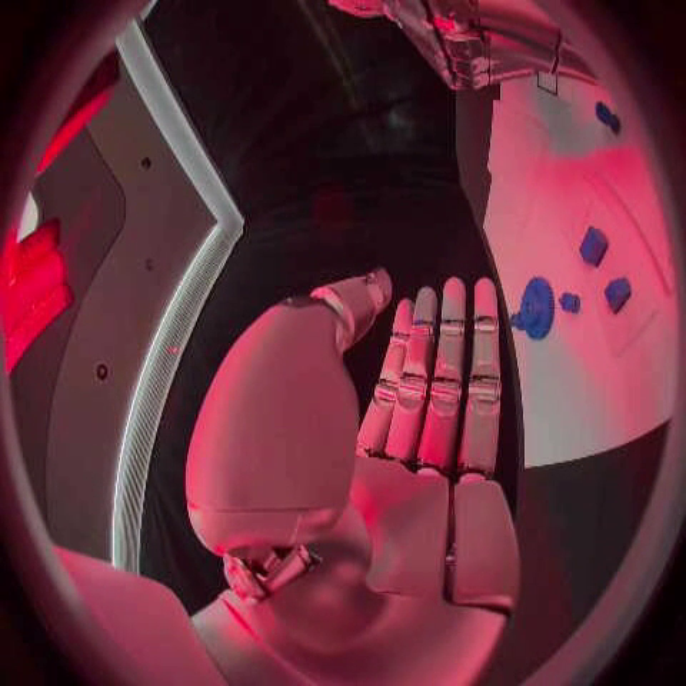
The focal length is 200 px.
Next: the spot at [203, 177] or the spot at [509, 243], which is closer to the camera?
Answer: the spot at [509, 243]
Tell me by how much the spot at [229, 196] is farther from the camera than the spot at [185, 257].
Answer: 0.33 metres
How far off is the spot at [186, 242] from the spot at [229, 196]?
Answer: 0.63 metres
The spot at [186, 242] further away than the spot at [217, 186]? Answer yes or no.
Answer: no
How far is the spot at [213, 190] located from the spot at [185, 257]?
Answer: 0.69 metres
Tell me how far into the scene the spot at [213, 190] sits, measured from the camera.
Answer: 1.45 metres
